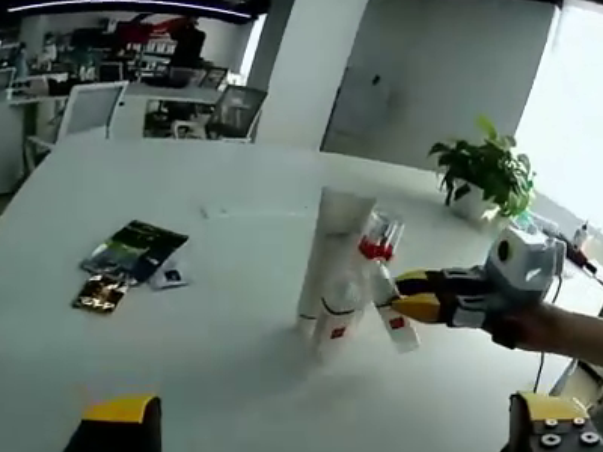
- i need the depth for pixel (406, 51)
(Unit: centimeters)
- 301.6cm
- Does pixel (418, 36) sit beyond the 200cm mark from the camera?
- yep
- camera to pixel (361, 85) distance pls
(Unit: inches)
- 133.7in
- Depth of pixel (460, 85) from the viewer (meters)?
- 2.493m
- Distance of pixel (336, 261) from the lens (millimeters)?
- 328mm
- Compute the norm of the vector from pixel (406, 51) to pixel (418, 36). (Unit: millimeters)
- 232mm
